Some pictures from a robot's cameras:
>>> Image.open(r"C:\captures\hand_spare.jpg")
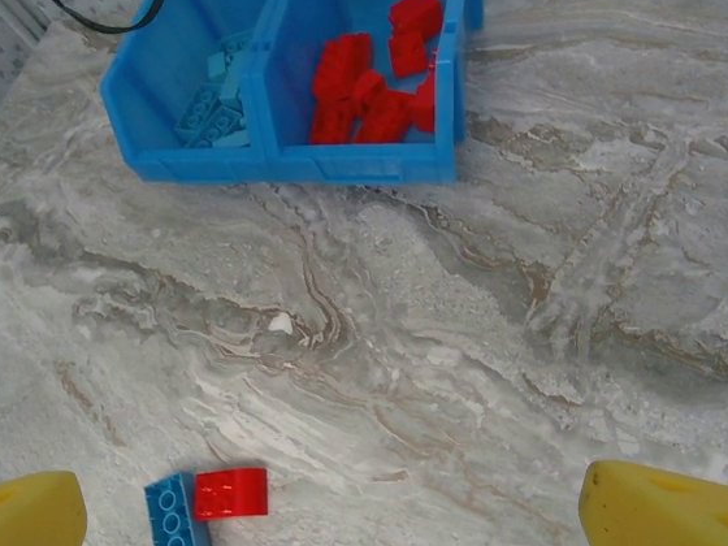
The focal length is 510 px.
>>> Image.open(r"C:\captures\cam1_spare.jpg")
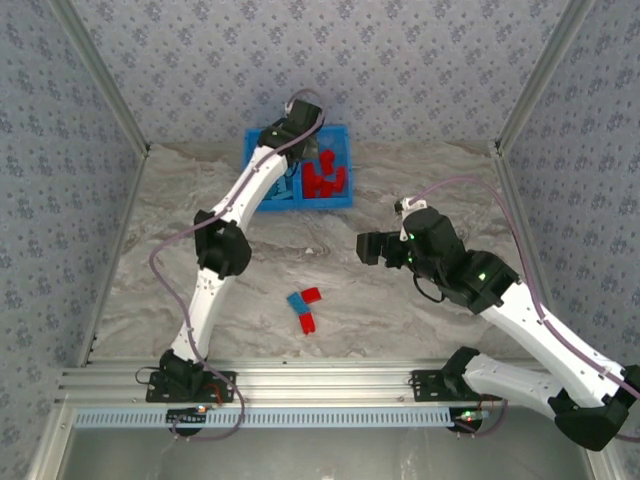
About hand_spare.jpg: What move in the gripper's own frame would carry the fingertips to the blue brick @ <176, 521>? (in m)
left 0.108 meters, down 0.226 meters, forward 0.189 meters
